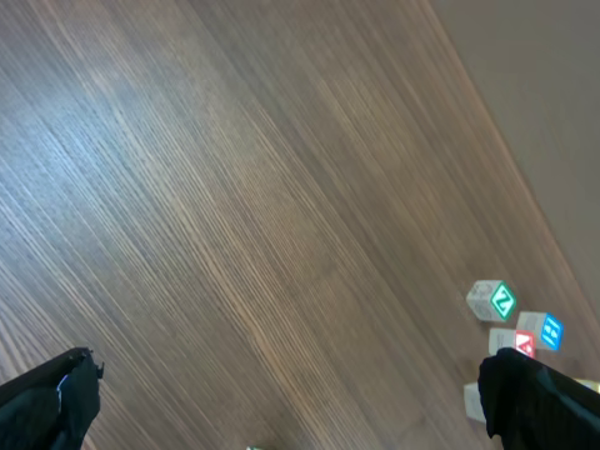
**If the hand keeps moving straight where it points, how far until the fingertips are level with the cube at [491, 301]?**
24.8 cm

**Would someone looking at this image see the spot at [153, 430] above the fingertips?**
no

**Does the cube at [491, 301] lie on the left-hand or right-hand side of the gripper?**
right

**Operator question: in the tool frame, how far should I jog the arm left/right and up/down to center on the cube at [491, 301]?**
right by 18.9 cm, down by 16.5 cm

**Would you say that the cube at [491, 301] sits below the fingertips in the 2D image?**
no

